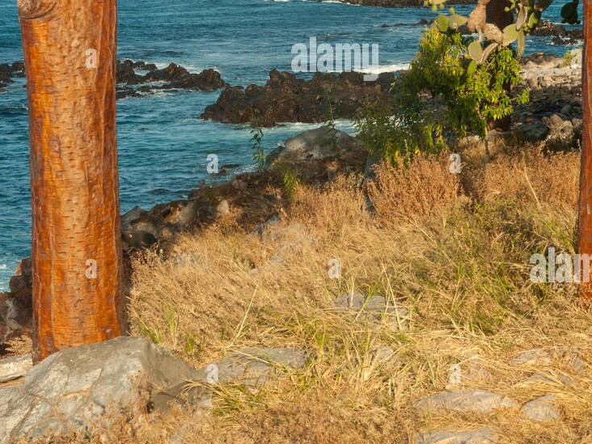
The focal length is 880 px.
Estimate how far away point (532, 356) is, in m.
5.375
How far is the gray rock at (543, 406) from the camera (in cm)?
476.6
